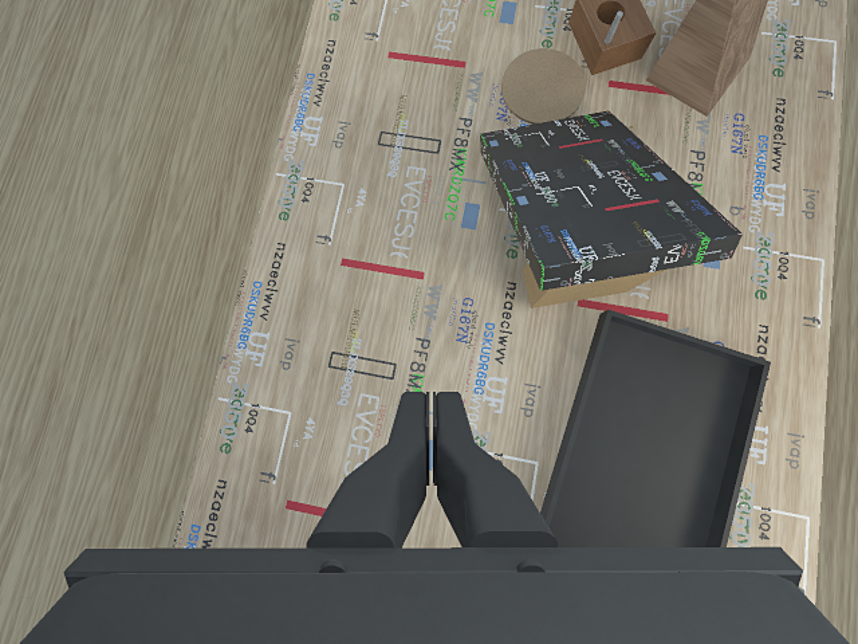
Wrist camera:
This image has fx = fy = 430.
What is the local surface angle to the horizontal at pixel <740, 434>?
88 deg
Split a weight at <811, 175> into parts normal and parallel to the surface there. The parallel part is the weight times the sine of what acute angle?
0 deg
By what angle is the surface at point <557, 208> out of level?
35 deg
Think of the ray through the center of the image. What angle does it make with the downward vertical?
9 deg
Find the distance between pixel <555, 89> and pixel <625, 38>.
3 in
